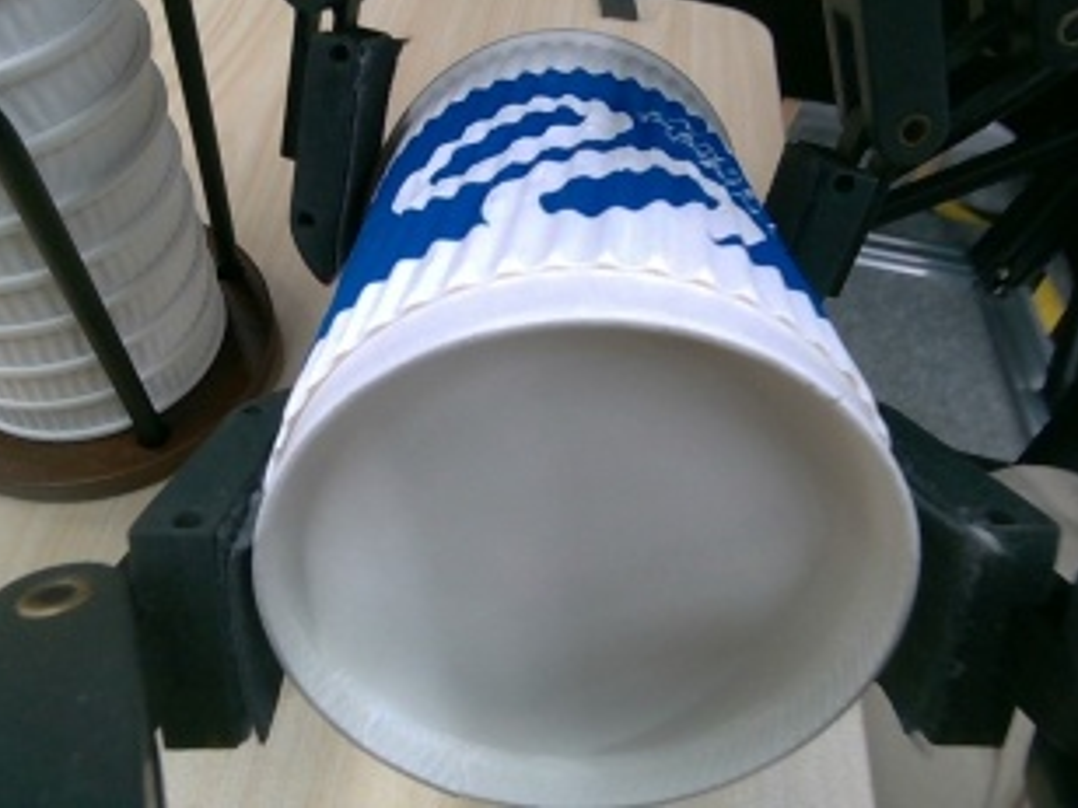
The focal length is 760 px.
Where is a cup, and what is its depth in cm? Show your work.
Location: (589, 519)
Endpoints: (260, 608), (817, 299)
Size in pixels = sqrt((817 - 260)**2 + (608 - 299)**2) = 637 px
Physical size ~ 5.8 cm
Depth = focal length * physical size / size in pixels = 760 * 5.8 / 637 = 6.9 cm
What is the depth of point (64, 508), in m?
0.209
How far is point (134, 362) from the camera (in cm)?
19.5
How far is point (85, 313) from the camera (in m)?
0.164
